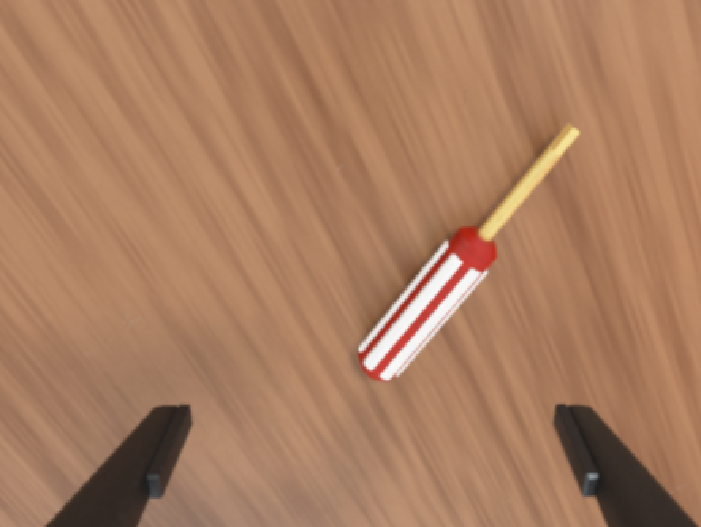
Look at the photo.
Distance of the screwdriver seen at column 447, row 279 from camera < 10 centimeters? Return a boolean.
false
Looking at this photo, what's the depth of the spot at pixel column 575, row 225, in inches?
Roughly 8.7 inches from the viewpoint.
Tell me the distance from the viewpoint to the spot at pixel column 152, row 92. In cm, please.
Its depth is about 20.6 centimeters.
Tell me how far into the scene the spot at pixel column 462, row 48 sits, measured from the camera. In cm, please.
Roughly 19.3 centimeters from the viewpoint.
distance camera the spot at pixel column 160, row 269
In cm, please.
Its depth is about 23.8 centimeters.
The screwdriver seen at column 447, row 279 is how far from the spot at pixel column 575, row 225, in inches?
Just about 2.1 inches.
